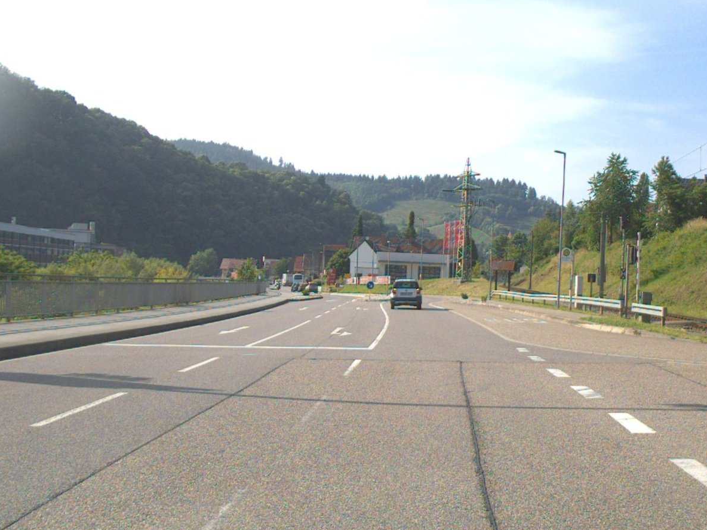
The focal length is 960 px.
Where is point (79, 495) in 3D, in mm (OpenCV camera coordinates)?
(-1934, 1564, 7054)

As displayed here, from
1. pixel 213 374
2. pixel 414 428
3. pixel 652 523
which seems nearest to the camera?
pixel 652 523

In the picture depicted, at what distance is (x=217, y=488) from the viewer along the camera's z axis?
7.26 m

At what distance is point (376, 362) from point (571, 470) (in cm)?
1019

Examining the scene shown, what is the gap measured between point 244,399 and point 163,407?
47.3 inches

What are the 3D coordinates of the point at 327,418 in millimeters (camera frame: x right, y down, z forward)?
(-286, 1631, 10794)

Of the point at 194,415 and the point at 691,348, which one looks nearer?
the point at 194,415

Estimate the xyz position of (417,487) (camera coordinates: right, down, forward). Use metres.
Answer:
(0.48, 1.60, 7.25)

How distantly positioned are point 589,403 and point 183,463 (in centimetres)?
608

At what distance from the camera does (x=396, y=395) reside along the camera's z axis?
13047 mm

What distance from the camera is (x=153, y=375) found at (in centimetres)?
1538

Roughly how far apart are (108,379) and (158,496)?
801 cm

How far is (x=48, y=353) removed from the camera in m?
19.6

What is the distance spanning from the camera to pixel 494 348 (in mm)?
22719

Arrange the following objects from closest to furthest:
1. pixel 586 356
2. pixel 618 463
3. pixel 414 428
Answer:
pixel 618 463
pixel 414 428
pixel 586 356

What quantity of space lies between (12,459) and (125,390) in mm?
4985

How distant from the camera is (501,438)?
31.0 ft

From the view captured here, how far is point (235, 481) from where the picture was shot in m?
7.44

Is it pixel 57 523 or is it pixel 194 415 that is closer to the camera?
pixel 57 523

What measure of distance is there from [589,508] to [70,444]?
4903 mm

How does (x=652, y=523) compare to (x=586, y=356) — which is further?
(x=586, y=356)

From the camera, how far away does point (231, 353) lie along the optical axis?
20.0m

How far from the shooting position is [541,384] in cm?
1457
